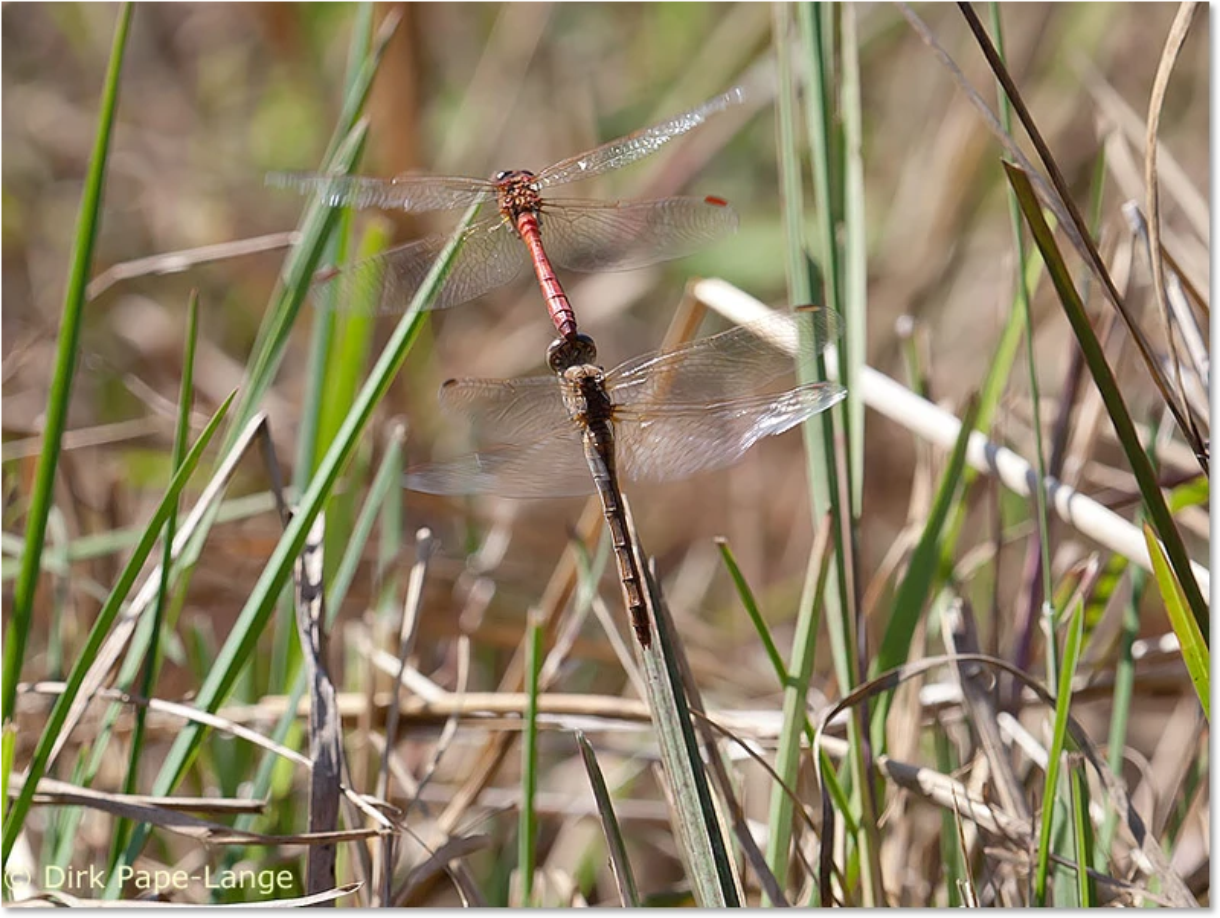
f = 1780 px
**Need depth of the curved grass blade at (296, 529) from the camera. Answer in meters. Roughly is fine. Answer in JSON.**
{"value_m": 0.19}

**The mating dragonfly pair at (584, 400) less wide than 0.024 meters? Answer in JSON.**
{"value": false}

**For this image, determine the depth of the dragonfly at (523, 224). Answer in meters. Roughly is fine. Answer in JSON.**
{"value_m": 0.23}

